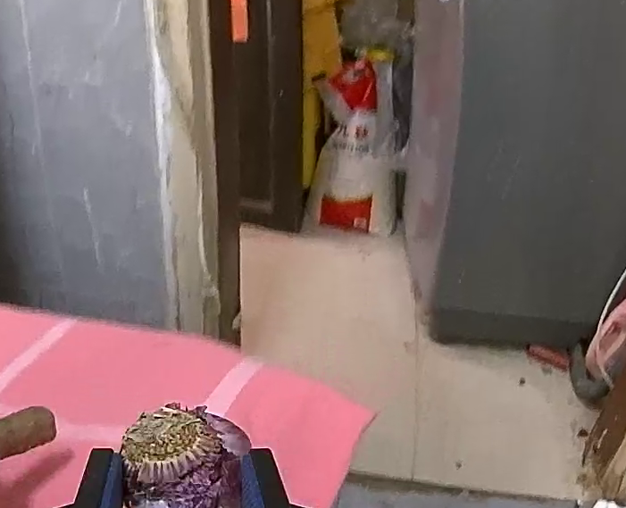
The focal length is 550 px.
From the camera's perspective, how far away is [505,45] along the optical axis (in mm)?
834

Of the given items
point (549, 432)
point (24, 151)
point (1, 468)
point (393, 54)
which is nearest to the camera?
point (1, 468)

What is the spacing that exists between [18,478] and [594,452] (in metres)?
0.928

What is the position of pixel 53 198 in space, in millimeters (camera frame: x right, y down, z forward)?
(-329, -78, 649)

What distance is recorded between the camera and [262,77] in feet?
4.429

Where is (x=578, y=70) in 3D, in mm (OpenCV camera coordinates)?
(473, -319, 836)

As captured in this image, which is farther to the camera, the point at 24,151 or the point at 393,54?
the point at 393,54

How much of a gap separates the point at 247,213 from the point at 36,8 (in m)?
1.006

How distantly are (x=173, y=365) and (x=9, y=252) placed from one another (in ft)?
1.934

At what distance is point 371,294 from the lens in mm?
1264

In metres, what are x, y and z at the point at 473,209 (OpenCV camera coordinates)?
(0.294, -0.084, 0.966)

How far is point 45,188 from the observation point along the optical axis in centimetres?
64.2

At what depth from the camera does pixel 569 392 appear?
38.93 inches

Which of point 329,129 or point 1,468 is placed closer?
point 1,468

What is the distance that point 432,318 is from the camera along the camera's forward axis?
1084 millimetres

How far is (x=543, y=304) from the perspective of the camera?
3.389 ft

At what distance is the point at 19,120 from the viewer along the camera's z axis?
1.980ft

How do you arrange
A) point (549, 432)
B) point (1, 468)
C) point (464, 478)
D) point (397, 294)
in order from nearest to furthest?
point (1, 468) → point (464, 478) → point (549, 432) → point (397, 294)

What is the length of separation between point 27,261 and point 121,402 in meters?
0.588

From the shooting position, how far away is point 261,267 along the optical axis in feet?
4.414

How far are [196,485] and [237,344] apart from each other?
78.3 centimetres

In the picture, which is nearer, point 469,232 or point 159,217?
point 159,217

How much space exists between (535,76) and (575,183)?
203mm
